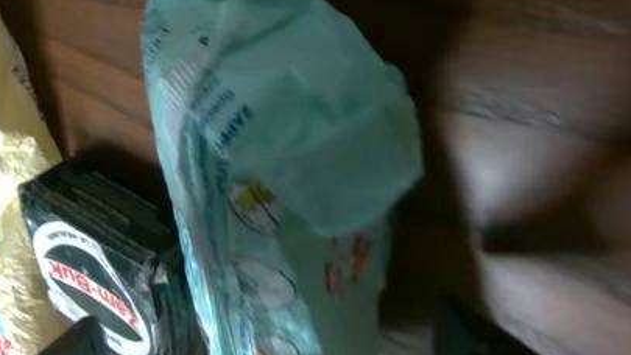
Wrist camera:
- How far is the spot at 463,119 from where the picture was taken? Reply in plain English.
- Close to 97mm.
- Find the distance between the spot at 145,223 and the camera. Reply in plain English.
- I'd estimate 150mm.
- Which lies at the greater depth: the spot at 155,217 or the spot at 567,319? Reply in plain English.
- The spot at 155,217 is deeper.
